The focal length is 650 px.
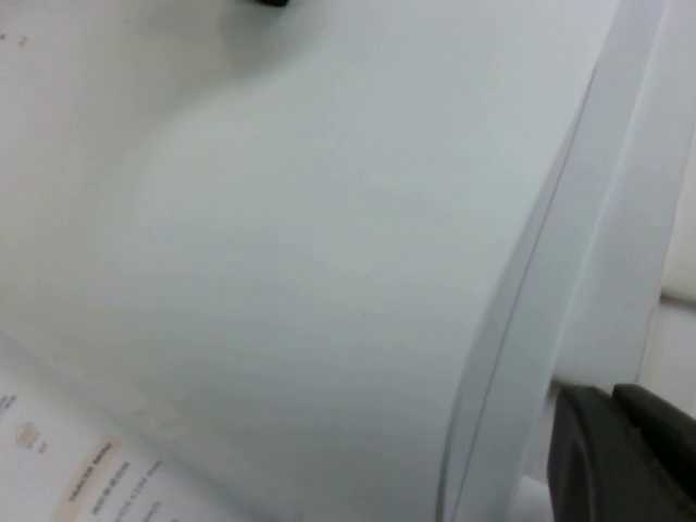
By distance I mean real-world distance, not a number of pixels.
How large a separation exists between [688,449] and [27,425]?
0.215 metres

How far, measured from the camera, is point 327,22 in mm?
190

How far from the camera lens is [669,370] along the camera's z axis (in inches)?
6.34

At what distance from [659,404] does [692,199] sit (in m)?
0.082

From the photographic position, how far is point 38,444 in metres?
0.227

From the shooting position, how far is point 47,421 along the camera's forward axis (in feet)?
0.750

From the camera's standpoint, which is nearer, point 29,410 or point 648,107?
point 648,107

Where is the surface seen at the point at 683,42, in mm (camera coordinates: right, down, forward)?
(85, -57, 165)

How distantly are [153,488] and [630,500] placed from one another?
162 millimetres

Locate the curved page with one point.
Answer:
(326, 249)

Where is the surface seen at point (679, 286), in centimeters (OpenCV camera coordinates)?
(8.2, 0.4, 16.3)

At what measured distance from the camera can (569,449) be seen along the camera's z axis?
102 mm

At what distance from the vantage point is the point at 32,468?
225 mm

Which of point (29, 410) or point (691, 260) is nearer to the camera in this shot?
point (691, 260)

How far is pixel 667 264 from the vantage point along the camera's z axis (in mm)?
165

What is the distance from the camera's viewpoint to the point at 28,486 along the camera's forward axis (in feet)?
0.731
